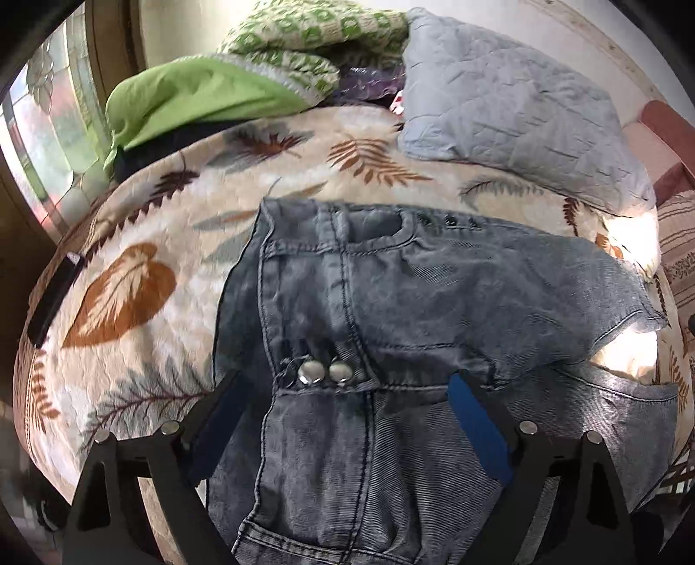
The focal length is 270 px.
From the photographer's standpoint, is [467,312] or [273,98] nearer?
[467,312]

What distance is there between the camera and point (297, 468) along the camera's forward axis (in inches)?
5.09

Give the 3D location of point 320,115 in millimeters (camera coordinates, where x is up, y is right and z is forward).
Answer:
(331, -47, 398)

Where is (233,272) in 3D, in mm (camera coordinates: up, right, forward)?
(21, -88, 193)

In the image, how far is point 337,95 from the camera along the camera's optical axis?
421mm

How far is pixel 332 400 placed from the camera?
0.153 m

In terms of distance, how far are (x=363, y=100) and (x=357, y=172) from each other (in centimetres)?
29.1

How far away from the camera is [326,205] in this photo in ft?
0.824

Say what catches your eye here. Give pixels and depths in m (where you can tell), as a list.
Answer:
- green blanket [243, 78]
- bedspread [143, 243]: 0.221 m
- pants [391, 313]: 0.178 m

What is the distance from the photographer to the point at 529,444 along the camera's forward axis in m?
0.056

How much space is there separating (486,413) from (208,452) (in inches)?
3.66

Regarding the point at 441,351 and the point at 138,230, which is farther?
the point at 138,230

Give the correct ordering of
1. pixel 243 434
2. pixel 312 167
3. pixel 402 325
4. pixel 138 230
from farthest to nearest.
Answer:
pixel 312 167 > pixel 138 230 > pixel 402 325 > pixel 243 434

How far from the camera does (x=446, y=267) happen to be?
0.612 feet

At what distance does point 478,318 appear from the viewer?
18.4 centimetres

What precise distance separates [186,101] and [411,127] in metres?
0.372

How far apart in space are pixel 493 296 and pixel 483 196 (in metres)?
0.227

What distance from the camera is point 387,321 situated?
178mm
